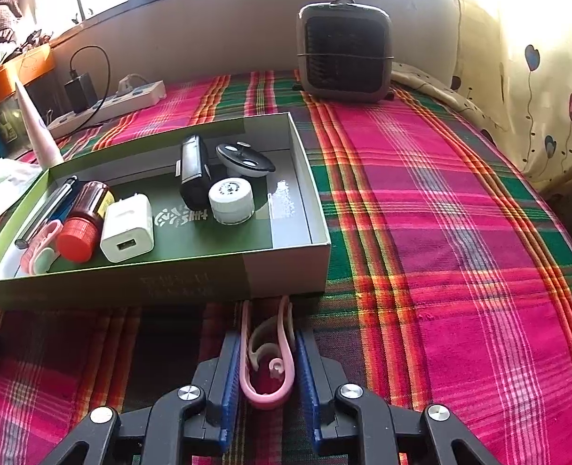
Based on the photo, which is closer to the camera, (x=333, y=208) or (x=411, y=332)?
(x=411, y=332)

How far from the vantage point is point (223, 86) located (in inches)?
16.99

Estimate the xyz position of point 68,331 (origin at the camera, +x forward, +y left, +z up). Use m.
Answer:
(0.128, 0.129, -0.056)

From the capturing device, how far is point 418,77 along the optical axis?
1.369ft

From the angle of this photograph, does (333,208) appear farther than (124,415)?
Yes

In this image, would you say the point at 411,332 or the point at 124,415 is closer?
the point at 124,415

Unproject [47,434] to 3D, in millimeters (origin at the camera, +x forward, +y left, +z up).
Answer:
(83, 124, -101)

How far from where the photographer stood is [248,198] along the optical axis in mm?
175

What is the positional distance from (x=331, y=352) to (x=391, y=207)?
111mm

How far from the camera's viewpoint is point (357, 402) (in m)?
0.069

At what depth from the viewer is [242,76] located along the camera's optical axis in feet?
1.528

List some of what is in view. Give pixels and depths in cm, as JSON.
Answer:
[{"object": "small white-capped jar", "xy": [231, 200], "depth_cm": 17.0}, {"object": "pink clip", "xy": [268, 363], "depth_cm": 11.7}, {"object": "small grey heater", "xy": [343, 52], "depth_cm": 30.0}, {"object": "red-capped bottle", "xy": [84, 221], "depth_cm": 15.6}, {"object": "green cardboard box", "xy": [155, 285], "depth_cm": 12.6}, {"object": "white charger", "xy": [127, 228], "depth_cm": 15.3}]

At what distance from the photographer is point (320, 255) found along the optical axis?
12.4 centimetres

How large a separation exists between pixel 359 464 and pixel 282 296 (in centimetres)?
9.7

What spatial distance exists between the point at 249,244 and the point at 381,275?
0.253 ft

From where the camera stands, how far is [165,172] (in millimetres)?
233

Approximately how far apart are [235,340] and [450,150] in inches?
10.73

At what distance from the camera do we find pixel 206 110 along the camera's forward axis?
337 millimetres
